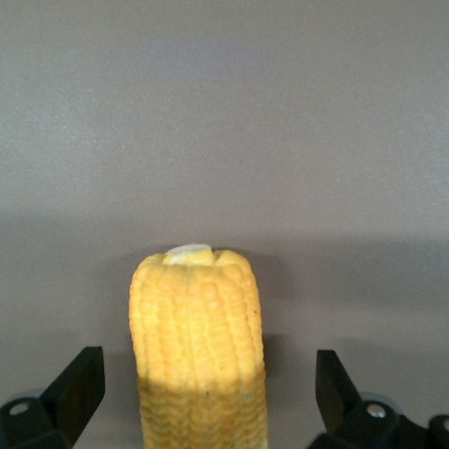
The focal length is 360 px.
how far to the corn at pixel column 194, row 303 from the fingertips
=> 2.1 inches
